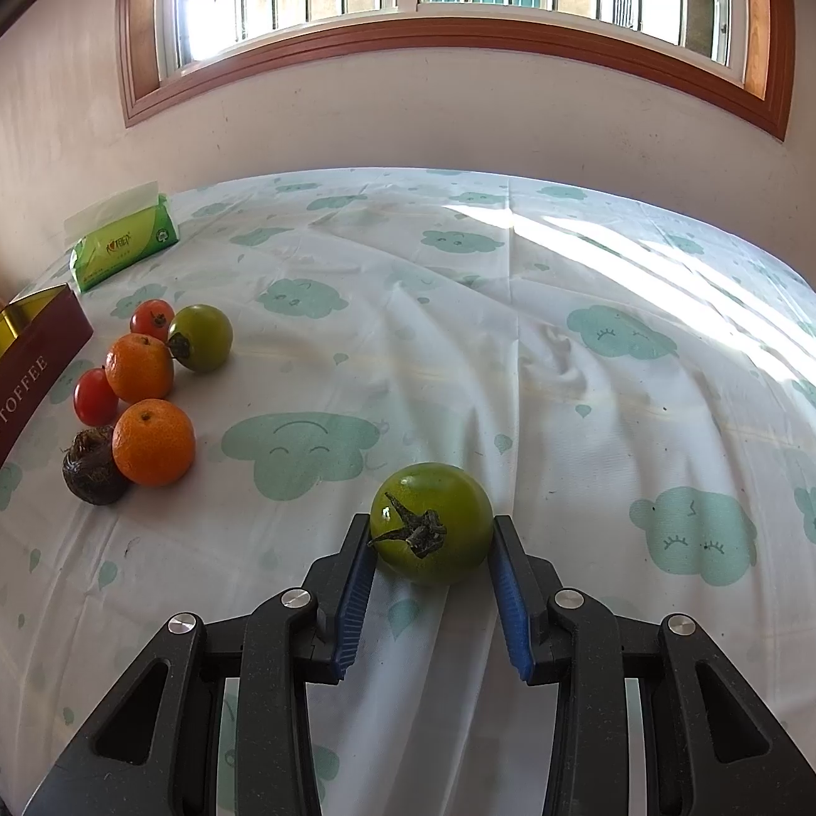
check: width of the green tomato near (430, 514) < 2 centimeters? nope
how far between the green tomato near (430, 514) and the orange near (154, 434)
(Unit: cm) 11.1
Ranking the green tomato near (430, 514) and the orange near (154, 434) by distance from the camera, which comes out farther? orange
